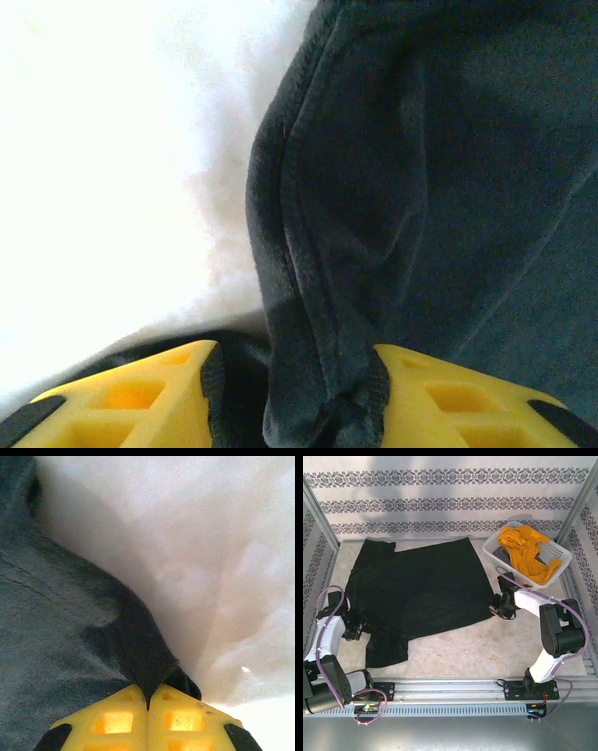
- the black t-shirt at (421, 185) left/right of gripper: Right.
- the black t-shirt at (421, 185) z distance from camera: 13 cm.
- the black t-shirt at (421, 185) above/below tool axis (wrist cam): Up: 3 cm.
